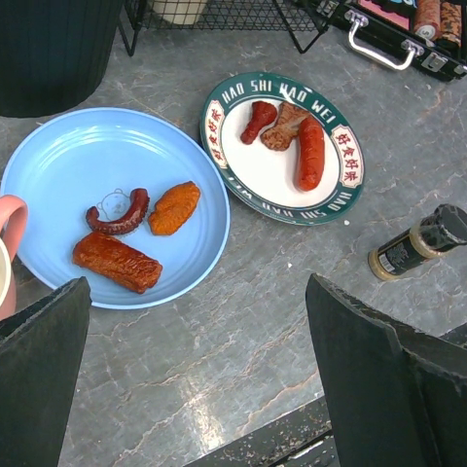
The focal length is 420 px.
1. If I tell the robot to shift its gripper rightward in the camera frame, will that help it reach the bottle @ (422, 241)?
yes
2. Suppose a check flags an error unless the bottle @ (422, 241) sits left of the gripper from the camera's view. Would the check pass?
no
